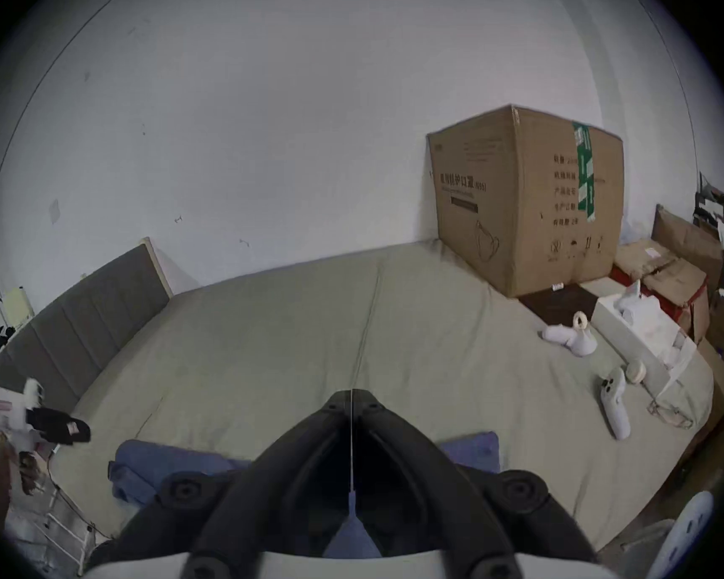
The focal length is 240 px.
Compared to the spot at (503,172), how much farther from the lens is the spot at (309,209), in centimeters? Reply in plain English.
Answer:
From the viewpoint, the spot at (309,209) is farther than the spot at (503,172) by approximately 53 centimetres.
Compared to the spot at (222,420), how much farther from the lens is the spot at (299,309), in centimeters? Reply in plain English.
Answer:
From the viewpoint, the spot at (299,309) is farther than the spot at (222,420) by approximately 34 centimetres.
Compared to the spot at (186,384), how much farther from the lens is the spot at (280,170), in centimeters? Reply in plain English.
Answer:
From the viewpoint, the spot at (280,170) is farther than the spot at (186,384) by approximately 46 centimetres.
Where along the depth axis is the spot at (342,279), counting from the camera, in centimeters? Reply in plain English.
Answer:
The distance between the lens and the spot at (342,279) is 84 centimetres.
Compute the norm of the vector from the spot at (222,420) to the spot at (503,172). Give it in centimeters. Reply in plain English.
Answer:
The 3D distance between the spot at (222,420) and the spot at (503,172) comes to 83 centimetres.
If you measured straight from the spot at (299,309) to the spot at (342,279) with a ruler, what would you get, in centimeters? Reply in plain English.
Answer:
The 3D distance between the spot at (299,309) and the spot at (342,279) comes to 21 centimetres.
